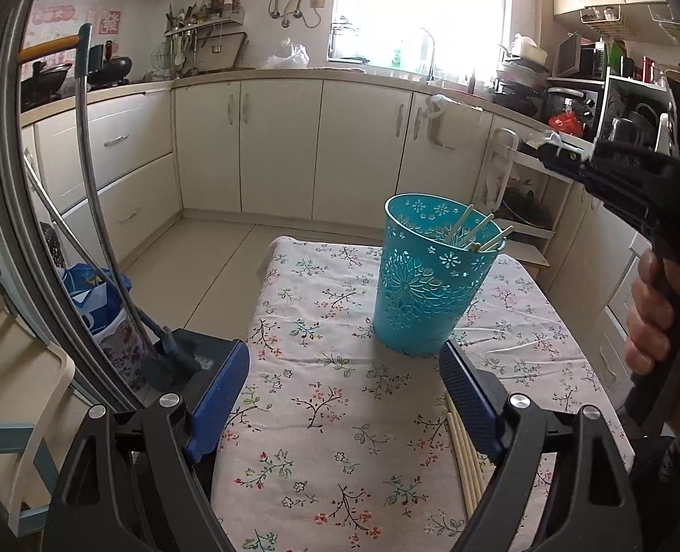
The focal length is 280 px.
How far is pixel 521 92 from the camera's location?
3.532ft

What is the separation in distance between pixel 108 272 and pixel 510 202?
1.46 meters

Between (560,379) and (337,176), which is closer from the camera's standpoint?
(560,379)

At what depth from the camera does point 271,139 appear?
1131mm

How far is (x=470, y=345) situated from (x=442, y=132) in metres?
0.92

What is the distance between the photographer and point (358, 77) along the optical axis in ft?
3.07

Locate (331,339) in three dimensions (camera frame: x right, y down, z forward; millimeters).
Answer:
(-10, 77, 331)

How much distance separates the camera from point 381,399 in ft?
0.89

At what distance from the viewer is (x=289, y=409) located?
0.823 ft

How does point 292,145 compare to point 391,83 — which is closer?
point 391,83

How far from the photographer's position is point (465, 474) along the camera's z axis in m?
0.20

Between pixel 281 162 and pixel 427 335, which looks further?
pixel 281 162

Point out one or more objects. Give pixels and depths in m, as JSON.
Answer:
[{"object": "teal cup", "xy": [429, 287], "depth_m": 0.255}, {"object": "cream cabinets", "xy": [276, 150], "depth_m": 1.161}, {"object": "flowered tablecloth", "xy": [326, 428], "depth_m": 0.239}]

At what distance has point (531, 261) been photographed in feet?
2.98

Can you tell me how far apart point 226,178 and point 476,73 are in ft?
5.25

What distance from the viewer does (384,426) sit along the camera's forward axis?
246 millimetres

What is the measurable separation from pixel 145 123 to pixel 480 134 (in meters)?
1.48

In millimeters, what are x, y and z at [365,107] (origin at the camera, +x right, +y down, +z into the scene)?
(105, -699, 1015)
